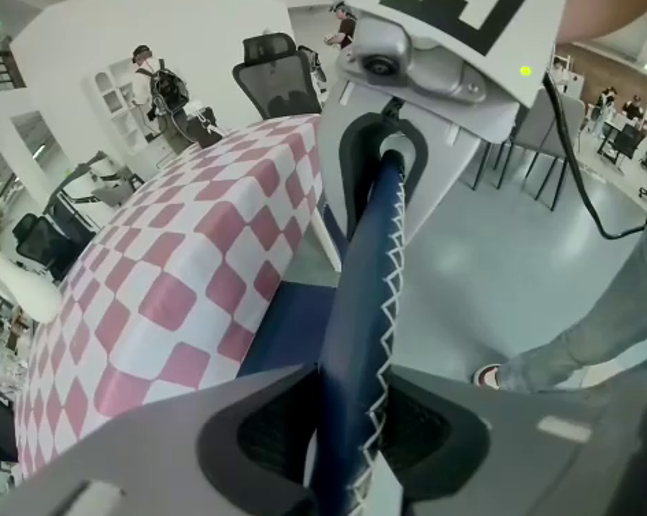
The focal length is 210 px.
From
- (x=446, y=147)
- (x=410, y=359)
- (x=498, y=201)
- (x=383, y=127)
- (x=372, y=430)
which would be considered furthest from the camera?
(x=498, y=201)

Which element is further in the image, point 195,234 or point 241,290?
point 241,290

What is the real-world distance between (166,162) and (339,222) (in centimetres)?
297.2

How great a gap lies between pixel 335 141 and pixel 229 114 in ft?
11.482

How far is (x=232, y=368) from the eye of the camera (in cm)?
35.9

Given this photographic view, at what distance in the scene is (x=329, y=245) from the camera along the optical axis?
97.1 centimetres

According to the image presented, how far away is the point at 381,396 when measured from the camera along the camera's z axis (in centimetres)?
7.1

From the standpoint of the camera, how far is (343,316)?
0.107m

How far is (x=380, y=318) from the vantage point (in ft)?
0.305

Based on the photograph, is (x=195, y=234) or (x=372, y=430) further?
(x=195, y=234)

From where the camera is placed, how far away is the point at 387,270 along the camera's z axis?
0.104 metres

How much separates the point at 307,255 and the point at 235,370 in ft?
2.982

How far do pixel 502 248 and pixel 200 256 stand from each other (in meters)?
1.389

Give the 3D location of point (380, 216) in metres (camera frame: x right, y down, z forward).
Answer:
(0.029, -0.021, 0.102)

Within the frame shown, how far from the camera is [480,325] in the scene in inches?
29.82

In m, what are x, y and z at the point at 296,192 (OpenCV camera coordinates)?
(-0.068, -0.165, 0.505)

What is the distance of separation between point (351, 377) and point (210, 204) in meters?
0.359

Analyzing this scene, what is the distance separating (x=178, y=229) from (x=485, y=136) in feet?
1.308

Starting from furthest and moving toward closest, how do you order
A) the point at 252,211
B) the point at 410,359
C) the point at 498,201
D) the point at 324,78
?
the point at 324,78
the point at 498,201
the point at 410,359
the point at 252,211

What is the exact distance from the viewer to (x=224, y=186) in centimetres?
36.5

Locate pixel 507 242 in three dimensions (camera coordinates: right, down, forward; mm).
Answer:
(1097, -100, 966)

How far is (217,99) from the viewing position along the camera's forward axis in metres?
2.361

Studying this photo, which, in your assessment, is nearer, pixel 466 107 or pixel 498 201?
pixel 466 107
